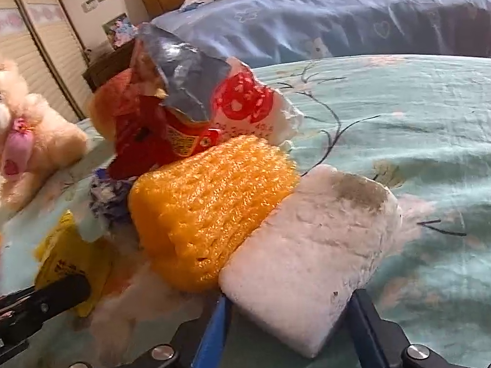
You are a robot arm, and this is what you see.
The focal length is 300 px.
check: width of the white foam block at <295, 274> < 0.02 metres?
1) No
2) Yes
1)
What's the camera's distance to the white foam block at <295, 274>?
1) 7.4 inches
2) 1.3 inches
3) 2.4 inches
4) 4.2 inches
4)
